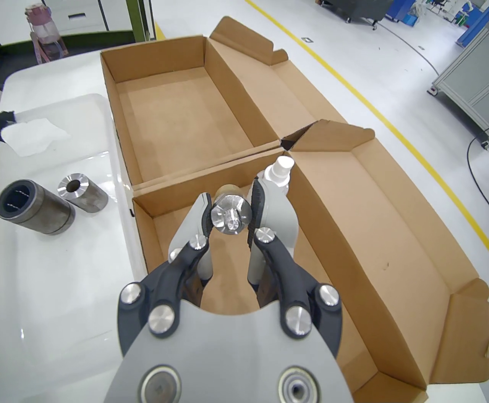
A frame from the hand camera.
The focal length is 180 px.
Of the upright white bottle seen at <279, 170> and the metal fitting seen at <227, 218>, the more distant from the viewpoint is the upright white bottle.
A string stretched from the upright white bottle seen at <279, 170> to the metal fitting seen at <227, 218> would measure 7.7 cm.
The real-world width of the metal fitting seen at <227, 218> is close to 2.5 cm.
